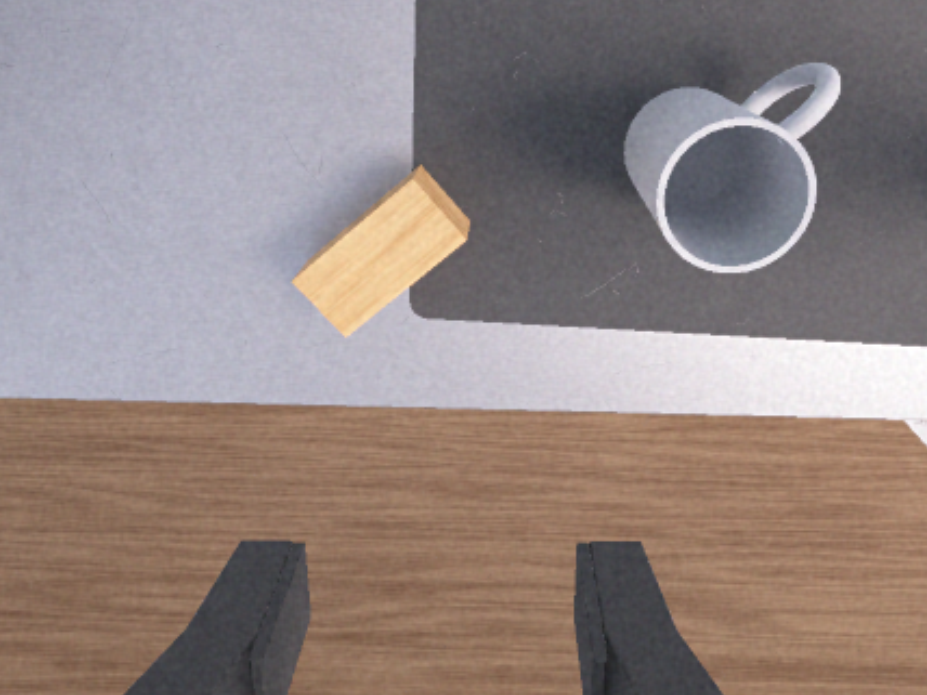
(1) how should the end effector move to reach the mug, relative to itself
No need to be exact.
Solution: 132 millimetres right, then 11 millimetres up, then 315 millimetres forward
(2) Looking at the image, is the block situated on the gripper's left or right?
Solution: left
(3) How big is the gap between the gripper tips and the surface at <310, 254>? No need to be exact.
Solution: 340 millimetres
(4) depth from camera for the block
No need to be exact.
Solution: 429 millimetres
